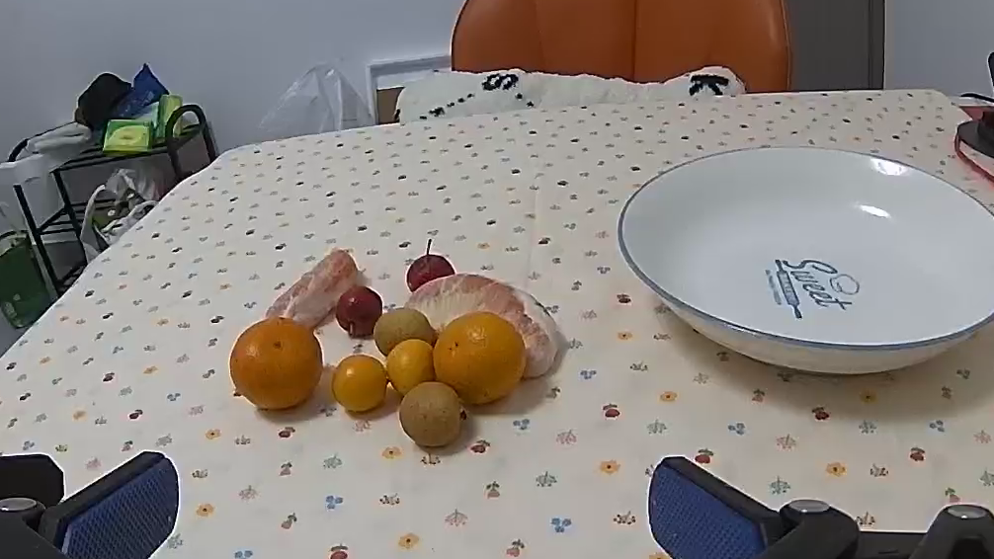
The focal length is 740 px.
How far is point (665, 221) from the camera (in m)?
0.38
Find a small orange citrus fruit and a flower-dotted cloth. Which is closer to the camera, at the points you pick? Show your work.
Small orange citrus fruit: at (276, 360), depth ≈ 32.3 cm
Flower-dotted cloth: at (325, 538), depth ≈ 26.4 cm
Compare the depths: 26.4 < 32.3
Closer: flower-dotted cloth
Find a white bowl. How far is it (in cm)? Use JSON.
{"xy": [802, 258], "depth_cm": 35.6}
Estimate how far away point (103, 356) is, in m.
0.41
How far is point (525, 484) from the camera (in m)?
0.27
